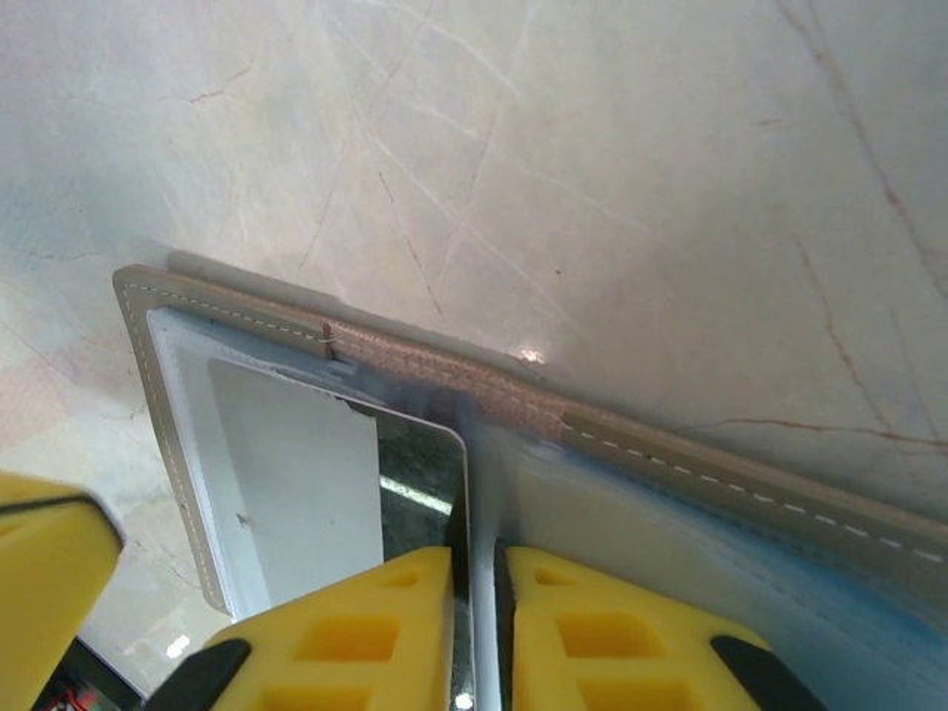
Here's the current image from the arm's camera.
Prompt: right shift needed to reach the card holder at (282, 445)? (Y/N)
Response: N.

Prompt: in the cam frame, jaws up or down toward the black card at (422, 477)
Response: Up.

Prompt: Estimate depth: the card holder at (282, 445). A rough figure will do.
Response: 4 inches.

